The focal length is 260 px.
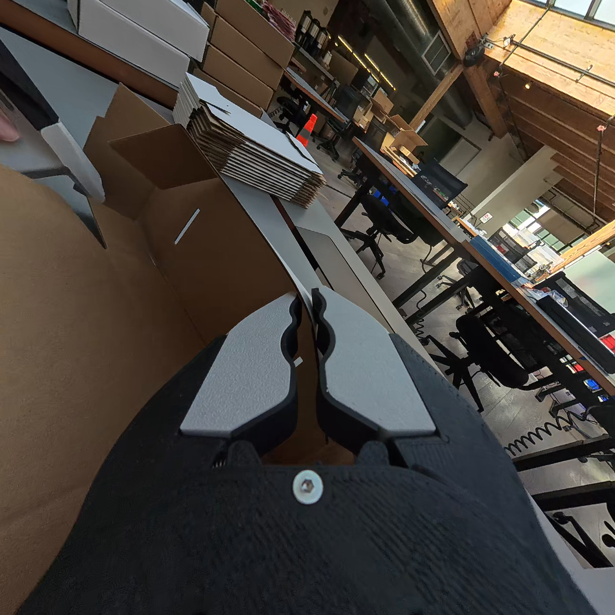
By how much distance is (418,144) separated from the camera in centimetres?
451.7

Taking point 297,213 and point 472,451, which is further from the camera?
point 297,213

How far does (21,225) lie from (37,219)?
0.013 metres

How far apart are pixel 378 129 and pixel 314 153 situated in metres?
1.155

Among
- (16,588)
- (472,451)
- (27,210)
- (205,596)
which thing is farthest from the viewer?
(27,210)

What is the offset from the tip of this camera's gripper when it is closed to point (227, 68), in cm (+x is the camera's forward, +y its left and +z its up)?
(37.1, 16.0, 47.1)

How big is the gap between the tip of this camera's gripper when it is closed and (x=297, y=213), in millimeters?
412

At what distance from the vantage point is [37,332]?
151 millimetres

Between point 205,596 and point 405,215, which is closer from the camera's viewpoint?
point 205,596

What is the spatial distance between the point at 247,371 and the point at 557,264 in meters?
6.329

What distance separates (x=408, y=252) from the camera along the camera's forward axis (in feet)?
12.985

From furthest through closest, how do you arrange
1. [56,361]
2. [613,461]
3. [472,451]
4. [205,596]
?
[613,461], [56,361], [472,451], [205,596]

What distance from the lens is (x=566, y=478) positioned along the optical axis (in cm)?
214.5

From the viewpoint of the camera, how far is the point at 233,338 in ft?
0.305

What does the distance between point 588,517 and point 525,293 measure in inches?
76.41

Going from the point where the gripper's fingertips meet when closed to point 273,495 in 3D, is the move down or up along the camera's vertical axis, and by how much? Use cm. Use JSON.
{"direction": "down", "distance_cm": 4.3}

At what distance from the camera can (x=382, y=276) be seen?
99.78 inches

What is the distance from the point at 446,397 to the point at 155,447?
0.075 m

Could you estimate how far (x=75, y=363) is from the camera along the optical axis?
156mm

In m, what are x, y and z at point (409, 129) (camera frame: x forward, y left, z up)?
(4.295, -1.703, 2.956)

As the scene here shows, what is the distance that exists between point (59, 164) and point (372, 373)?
0.252 metres

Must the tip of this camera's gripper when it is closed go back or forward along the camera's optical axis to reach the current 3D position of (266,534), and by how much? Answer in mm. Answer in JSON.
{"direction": "back", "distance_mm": 101}

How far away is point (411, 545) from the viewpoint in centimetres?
4.3

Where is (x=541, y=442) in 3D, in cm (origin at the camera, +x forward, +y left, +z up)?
(231.6, -209.7, -121.2)

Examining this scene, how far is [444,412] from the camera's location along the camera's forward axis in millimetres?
68

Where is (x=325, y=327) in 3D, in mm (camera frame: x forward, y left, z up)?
(100, -7, -8)

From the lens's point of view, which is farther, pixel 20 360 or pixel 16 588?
pixel 20 360
